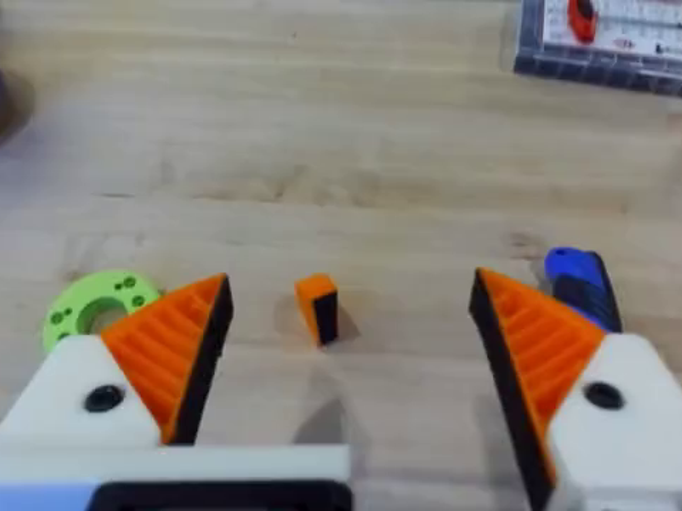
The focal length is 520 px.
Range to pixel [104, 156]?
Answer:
503 mm
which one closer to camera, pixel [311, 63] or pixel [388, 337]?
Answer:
Pixel [388, 337]
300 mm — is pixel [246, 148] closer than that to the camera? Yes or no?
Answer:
No
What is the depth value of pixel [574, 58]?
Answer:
525 mm
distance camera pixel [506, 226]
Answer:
461 mm
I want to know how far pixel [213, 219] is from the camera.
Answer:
466 mm
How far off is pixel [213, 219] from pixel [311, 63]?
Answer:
221 mm
